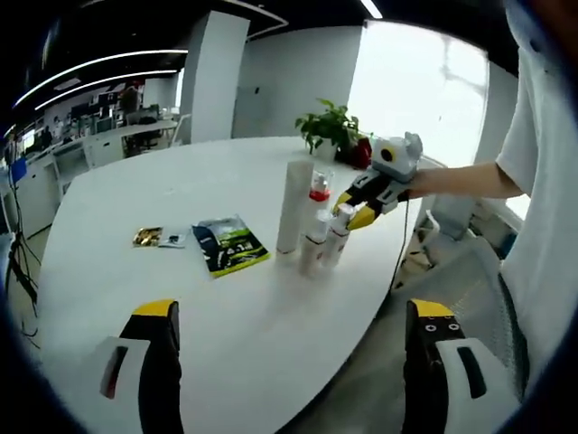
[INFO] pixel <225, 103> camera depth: 250.2 centimeters
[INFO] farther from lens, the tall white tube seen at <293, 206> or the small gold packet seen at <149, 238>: the small gold packet
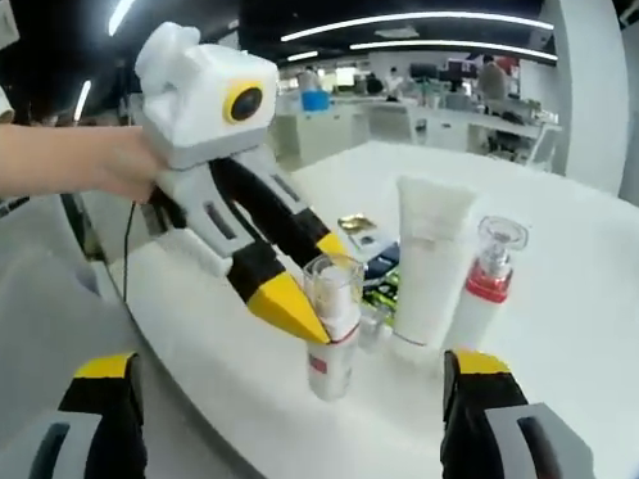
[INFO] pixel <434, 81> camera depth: 421.6 centimeters
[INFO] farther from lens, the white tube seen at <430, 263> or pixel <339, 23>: pixel <339, 23>
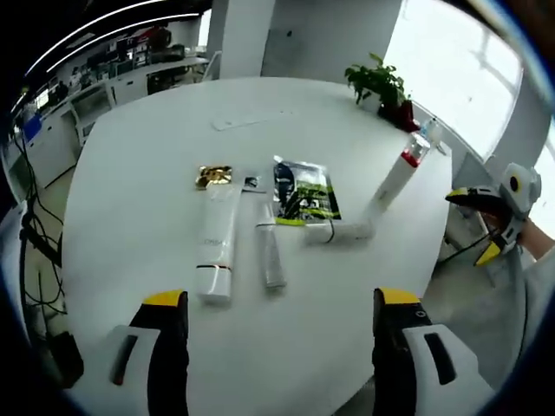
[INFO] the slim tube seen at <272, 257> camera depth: 21.3 centimeters
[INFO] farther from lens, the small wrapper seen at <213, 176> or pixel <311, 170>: pixel <311, 170>
